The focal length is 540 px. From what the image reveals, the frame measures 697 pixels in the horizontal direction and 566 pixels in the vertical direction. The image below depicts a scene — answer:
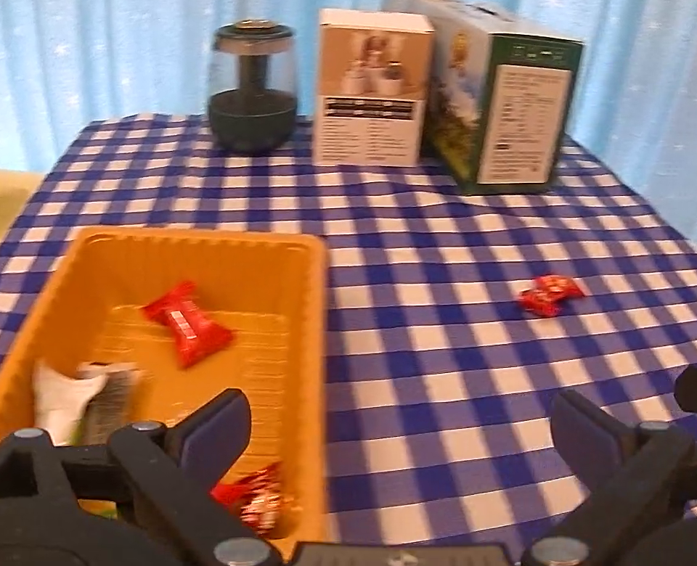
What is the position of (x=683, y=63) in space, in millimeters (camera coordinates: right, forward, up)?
(602, 789, 401)

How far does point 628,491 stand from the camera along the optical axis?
68 millimetres

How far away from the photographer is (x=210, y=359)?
1.341 ft

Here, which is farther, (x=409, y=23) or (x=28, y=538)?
(x=409, y=23)

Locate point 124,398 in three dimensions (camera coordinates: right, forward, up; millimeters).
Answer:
(-157, 349, -80)

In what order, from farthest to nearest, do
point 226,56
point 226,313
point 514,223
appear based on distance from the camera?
point 226,56, point 514,223, point 226,313

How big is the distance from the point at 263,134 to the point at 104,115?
549mm

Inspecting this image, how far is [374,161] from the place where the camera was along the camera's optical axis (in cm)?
67.8

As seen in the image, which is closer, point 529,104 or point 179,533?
point 179,533

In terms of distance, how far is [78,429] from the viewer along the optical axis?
309 millimetres

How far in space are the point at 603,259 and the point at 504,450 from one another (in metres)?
0.291

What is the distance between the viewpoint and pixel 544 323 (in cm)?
46.5

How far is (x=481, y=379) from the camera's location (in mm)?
410

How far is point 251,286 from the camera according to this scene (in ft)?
1.455

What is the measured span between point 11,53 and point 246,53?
730mm

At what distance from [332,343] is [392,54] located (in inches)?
14.25

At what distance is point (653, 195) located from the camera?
3.153 ft

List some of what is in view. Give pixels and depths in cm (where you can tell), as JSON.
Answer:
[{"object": "orange tray", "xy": [300, 315], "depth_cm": 39.3}, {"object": "red snack packet", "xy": [188, 323], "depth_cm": 40.1}, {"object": "green box", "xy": [504, 97], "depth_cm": 56.0}, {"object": "dark glass jar", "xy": [253, 90]}, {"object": "white box", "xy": [373, 86], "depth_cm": 61.9}]
